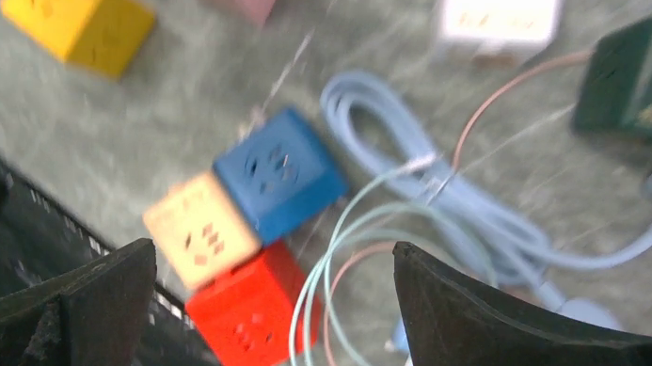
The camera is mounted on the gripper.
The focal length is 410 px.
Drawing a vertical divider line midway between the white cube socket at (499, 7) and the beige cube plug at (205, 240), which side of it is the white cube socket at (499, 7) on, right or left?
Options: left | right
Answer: right
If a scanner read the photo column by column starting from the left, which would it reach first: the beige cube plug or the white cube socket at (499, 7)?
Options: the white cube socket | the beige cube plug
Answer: the beige cube plug
